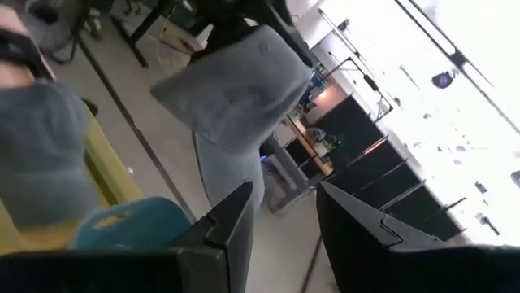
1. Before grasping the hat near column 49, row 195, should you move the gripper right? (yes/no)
no
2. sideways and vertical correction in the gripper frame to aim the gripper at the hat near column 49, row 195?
left by 12 in / down by 5 in
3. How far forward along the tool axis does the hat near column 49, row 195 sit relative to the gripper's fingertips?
8 in
